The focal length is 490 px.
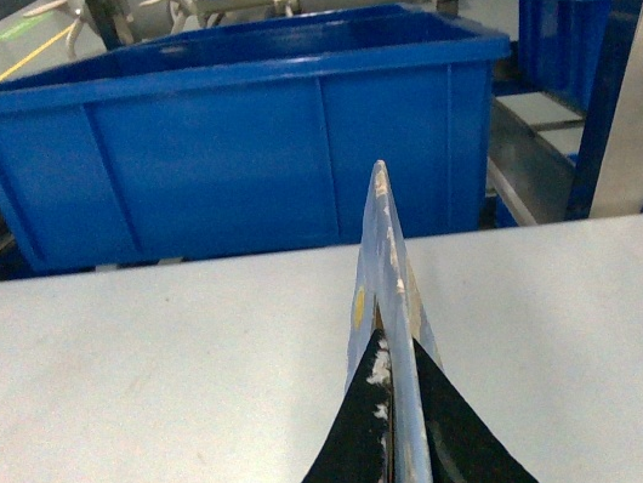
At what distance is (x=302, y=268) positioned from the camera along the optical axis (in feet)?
1.196

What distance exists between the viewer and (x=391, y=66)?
359 mm

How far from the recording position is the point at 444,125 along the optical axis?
1.279 ft

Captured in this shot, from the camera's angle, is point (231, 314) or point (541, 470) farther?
point (231, 314)

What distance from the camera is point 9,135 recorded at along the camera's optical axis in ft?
1.375

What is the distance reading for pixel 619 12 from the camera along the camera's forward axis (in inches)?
11.07

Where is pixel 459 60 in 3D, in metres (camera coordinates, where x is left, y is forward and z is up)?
(-0.102, 0.354, 0.135)

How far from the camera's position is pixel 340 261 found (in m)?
0.362

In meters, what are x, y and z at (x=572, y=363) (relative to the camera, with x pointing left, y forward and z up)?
(-0.143, 0.272, -0.070)

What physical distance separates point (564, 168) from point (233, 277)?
0.308m

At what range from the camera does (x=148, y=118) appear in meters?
0.400

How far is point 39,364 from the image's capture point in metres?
0.337

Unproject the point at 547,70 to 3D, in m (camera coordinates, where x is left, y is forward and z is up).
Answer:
(-0.391, 0.819, 0.296)

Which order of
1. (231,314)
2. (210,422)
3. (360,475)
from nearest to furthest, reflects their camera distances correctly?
(360,475) → (210,422) → (231,314)

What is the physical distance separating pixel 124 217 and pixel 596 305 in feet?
1.262

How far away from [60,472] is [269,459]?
0.117 metres

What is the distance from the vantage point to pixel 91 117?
0.403m

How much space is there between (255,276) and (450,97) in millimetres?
204

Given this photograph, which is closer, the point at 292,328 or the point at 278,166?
the point at 292,328

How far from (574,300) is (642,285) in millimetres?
46

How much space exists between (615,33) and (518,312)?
0.602 feet

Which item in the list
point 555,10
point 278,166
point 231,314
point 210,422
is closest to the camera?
point 210,422

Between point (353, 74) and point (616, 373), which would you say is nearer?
point (616, 373)
